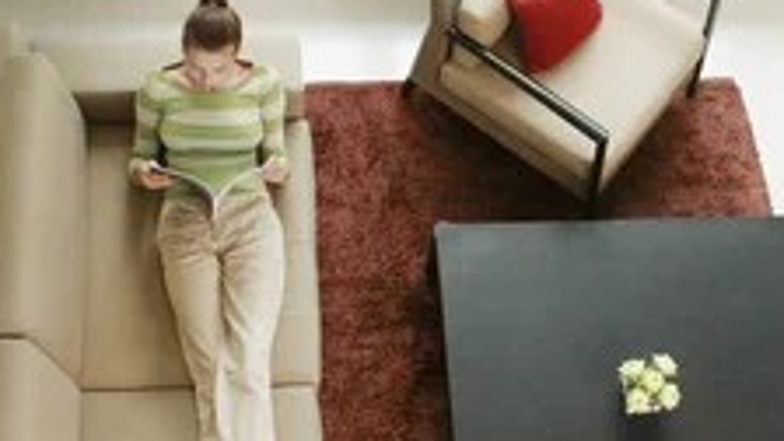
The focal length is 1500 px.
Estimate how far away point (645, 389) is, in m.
4.000
